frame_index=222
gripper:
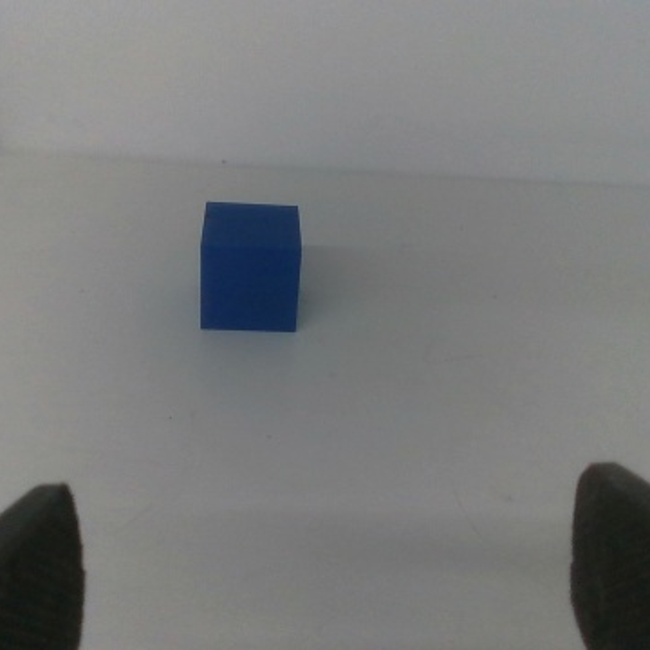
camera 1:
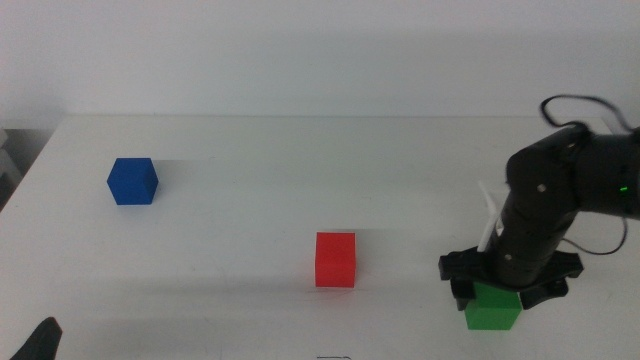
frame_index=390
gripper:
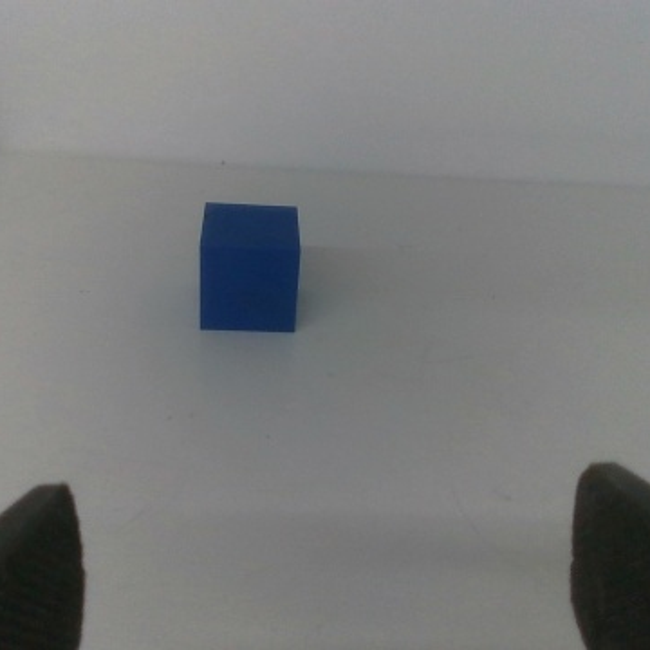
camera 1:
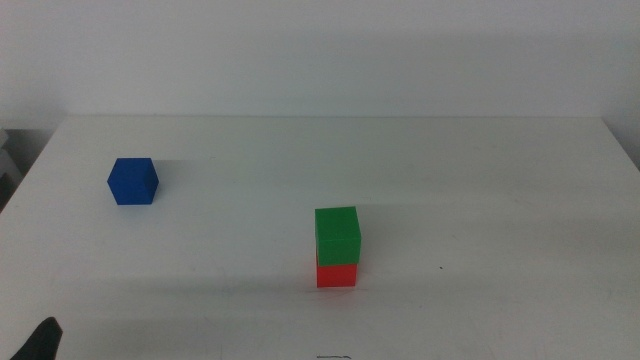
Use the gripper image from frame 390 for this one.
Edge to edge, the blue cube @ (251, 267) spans 50 millimetres.
